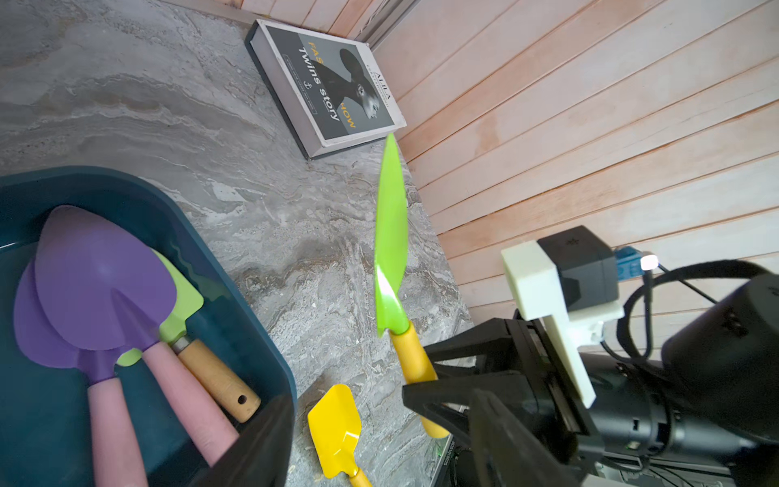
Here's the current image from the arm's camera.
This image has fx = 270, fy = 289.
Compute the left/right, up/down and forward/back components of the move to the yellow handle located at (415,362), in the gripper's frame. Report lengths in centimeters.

2.2 cm right, then 5.5 cm down, then 6.6 cm forward.

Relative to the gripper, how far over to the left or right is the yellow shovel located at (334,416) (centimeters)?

5.7 cm left.

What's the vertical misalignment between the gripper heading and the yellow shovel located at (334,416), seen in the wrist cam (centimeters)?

22.3 cm down.

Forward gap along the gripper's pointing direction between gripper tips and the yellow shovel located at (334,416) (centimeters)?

14.2 cm.

